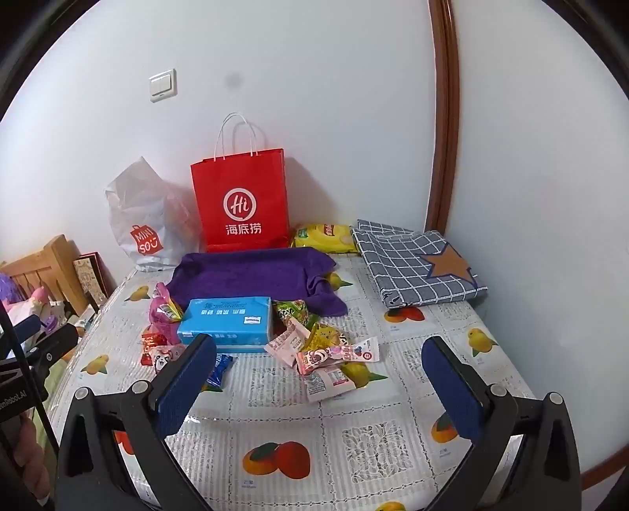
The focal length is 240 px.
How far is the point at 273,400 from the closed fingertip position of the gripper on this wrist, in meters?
0.233

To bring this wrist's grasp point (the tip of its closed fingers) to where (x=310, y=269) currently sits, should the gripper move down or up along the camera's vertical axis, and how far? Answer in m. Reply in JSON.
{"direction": "up", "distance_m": 0.033}

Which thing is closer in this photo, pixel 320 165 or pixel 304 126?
pixel 304 126

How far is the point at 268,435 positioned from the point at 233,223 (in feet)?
1.587

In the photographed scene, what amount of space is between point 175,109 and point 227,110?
0.532 feet

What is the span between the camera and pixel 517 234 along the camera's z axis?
38.4 centimetres

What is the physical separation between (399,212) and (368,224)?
0.113m

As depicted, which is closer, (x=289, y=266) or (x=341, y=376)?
(x=341, y=376)

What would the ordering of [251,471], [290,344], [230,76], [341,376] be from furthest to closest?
[230,76]
[290,344]
[341,376]
[251,471]

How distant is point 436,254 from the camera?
0.593 metres

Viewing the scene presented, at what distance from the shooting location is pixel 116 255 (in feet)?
2.252

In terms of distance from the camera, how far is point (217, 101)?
0.488 metres

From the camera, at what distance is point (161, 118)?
1.570 feet

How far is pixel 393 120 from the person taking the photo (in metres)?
0.566

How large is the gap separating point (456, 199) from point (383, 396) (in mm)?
586

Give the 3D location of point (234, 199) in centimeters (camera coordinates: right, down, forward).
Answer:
(-20.3, -16.5, 54.3)

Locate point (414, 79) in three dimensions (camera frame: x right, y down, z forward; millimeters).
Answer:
(269, -533, 493)

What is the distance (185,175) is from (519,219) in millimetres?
850

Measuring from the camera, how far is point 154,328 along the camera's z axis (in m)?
0.372

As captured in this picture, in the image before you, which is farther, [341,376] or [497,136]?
[497,136]

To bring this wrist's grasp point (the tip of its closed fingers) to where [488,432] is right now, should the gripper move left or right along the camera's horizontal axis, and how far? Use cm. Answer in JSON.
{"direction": "right", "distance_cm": 4.7}

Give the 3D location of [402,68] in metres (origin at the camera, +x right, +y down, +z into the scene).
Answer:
(0.232, -0.554, 0.474)

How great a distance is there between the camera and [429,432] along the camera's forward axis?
0.240 metres

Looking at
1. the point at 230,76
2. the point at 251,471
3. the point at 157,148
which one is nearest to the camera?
the point at 251,471

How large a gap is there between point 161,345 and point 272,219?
38.0 centimetres

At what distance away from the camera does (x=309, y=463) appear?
0.221 metres

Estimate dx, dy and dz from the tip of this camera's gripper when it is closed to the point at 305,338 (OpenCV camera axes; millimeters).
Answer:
(-24, 80, 256)
